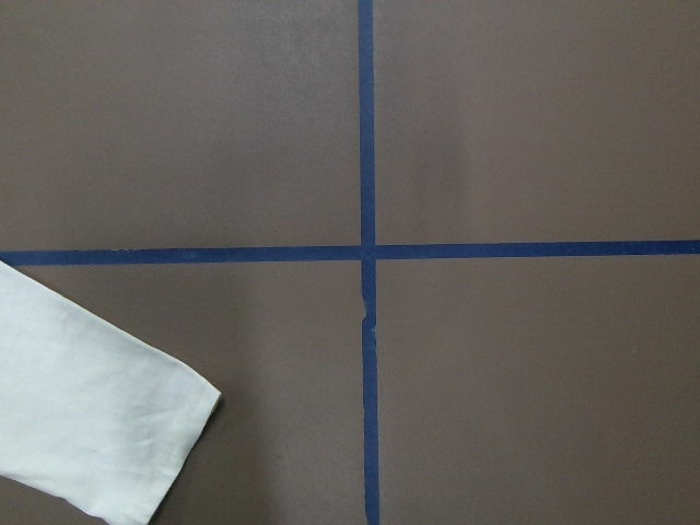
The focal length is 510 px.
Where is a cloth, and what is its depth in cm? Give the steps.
Location: (105, 415)
Opposite edges: (25, 484), (112, 326)
Apparent size = sqrt((112 - 25)**2 + (484 - 326)**2) = 180 px
Actual size ~ 12.2 cm
Distance from the camera = focal length * actual size / apparent size = 510 * 12.2 / 180 = 34.6 cm
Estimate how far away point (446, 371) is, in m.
0.353
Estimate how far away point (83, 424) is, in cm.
34.0
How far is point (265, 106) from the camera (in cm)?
34.4
